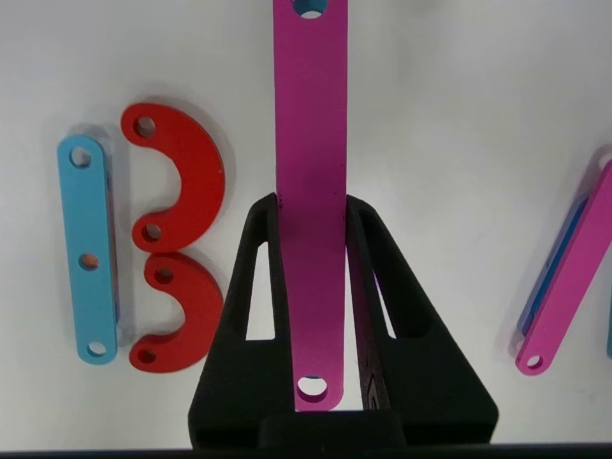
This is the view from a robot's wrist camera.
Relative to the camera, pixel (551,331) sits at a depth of 24 centimetres.
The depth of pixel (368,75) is 19 centimetres.
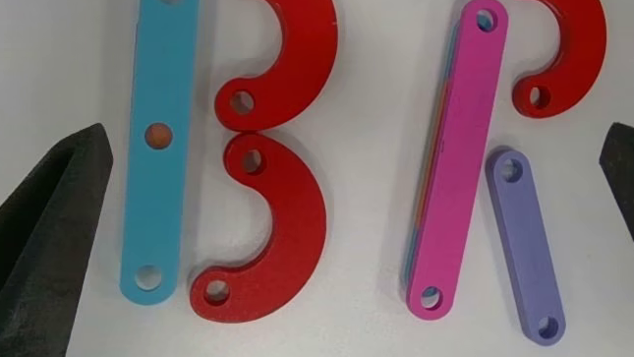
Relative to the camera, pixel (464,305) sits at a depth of 27 centimetres.
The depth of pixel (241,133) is 24 centimetres.
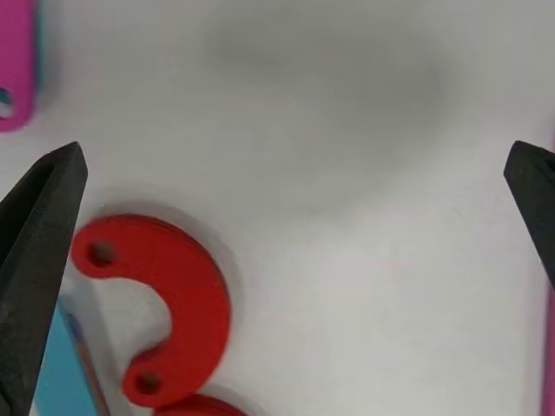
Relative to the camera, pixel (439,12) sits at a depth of 16 centimetres.
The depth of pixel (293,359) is 20 centimetres.
